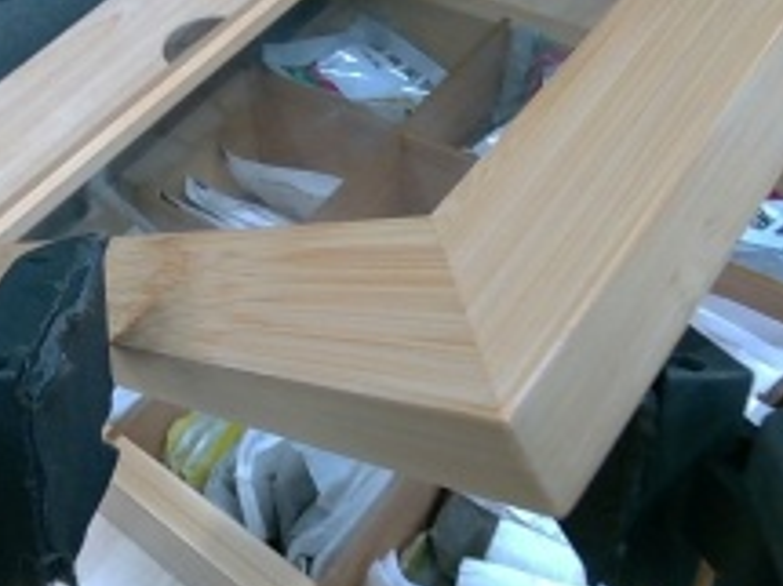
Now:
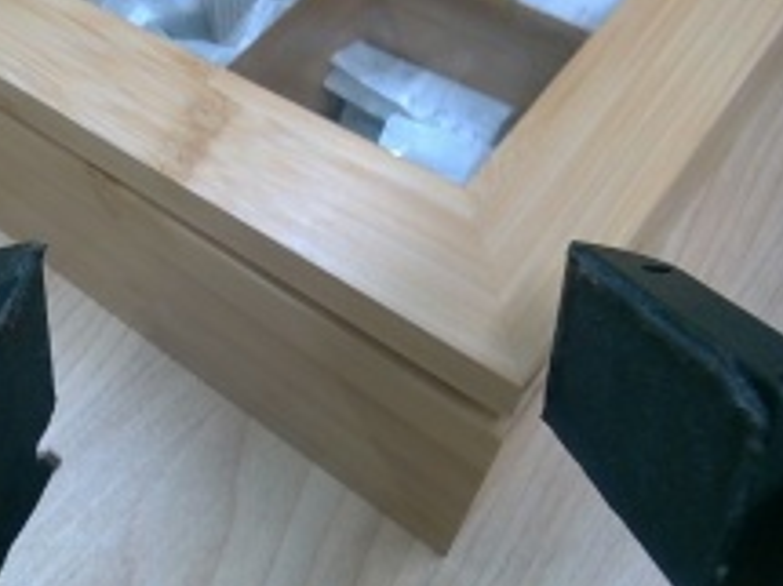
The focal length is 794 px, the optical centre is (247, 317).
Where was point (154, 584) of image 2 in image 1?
out of view
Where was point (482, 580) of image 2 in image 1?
out of view
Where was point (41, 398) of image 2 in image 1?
on the gripper
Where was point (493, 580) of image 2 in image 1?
out of view
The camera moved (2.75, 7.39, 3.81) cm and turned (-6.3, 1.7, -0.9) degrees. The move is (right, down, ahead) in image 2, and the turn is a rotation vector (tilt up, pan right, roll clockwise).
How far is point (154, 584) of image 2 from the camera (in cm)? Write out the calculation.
Match in image 1: out of view, so can't triangulate
Estimated depth ≈ 18.3 cm
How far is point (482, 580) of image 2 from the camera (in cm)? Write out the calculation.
Match in image 1: out of view, so can't triangulate
Estimated depth ≈ 17.6 cm
